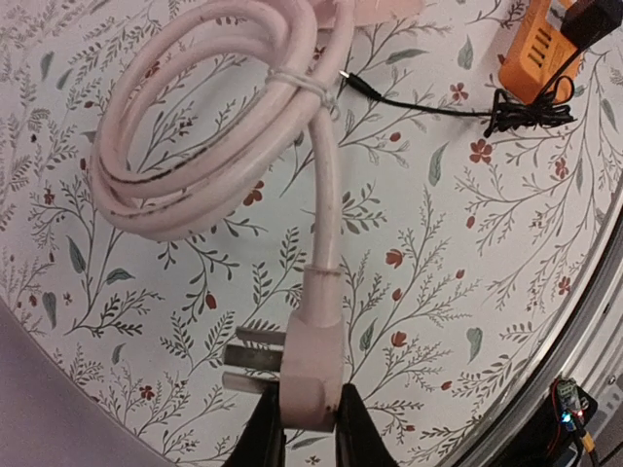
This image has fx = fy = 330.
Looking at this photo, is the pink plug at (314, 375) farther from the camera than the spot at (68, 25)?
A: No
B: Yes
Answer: A
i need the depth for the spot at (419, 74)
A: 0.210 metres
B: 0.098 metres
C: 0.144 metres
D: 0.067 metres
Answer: A
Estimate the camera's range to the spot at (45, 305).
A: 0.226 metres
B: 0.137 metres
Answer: A
